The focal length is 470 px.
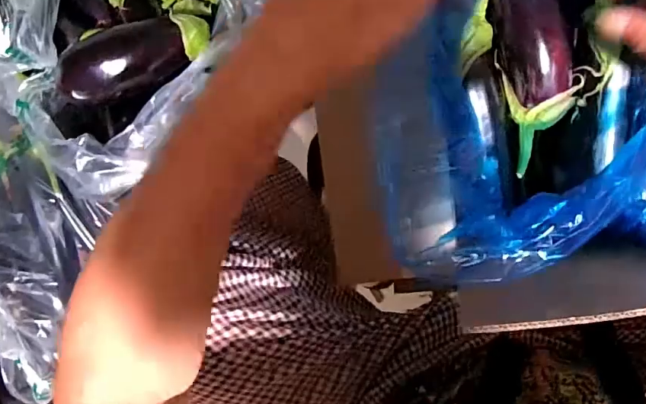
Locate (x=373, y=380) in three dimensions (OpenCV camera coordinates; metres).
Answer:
(0.041, 0.157, 0.388)

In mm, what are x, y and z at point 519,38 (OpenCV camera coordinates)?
(150, -133, 331)

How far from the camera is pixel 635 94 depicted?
312 millimetres

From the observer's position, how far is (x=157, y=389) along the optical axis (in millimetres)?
225

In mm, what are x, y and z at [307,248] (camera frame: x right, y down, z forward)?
(-14, 42, 424)

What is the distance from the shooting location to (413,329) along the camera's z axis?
399 mm

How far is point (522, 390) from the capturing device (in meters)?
0.329

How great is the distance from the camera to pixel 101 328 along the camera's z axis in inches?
7.88

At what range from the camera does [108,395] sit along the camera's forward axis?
207mm

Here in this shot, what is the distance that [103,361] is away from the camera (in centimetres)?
20.2

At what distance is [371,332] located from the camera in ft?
1.253

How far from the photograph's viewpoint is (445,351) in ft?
1.300
